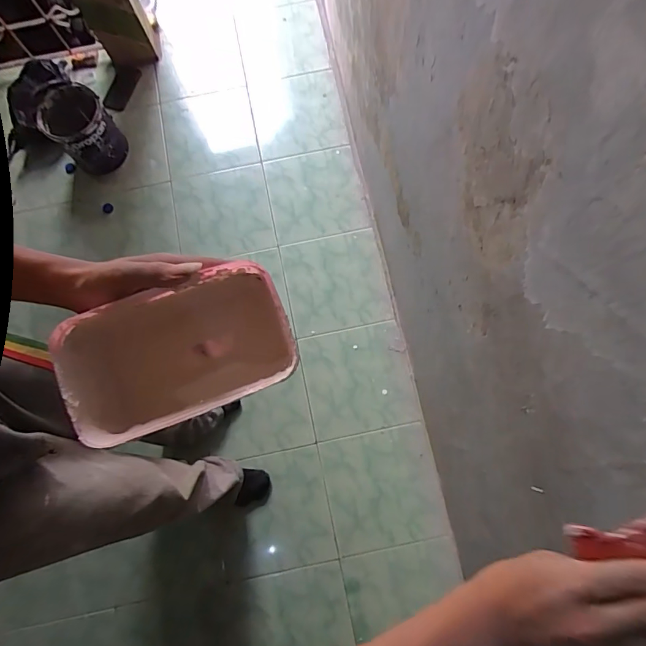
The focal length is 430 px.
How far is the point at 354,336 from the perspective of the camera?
49.73 inches

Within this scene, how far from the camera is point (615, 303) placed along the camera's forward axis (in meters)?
0.359

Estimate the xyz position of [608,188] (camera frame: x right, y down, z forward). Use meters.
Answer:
(0.221, -0.104, 0.335)

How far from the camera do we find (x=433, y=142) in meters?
0.719

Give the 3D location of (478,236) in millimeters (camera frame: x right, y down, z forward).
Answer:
(218, -122, 611)

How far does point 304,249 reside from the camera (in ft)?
4.337

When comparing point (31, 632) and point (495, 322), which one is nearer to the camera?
point (495, 322)

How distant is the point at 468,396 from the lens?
0.789 m

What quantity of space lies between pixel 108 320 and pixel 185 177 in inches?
43.50

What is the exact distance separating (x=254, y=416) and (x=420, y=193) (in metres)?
0.740

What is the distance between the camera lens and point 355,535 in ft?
3.736

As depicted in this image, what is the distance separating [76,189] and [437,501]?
1445mm

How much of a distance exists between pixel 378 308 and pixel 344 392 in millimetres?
263

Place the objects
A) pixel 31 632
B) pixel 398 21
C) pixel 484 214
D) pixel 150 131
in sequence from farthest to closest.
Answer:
pixel 150 131
pixel 31 632
pixel 398 21
pixel 484 214

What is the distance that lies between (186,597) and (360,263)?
3.367ft

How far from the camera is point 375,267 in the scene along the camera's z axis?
1.305 metres

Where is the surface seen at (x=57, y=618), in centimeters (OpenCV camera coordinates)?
(-67.7, 75.4, 111.1)

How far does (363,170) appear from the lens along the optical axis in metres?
1.352

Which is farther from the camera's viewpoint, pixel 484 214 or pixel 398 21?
pixel 398 21

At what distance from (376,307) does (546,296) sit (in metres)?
0.810

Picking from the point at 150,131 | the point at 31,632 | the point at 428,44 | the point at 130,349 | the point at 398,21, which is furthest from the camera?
the point at 150,131

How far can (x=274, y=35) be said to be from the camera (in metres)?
1.551

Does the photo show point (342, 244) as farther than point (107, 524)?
Yes
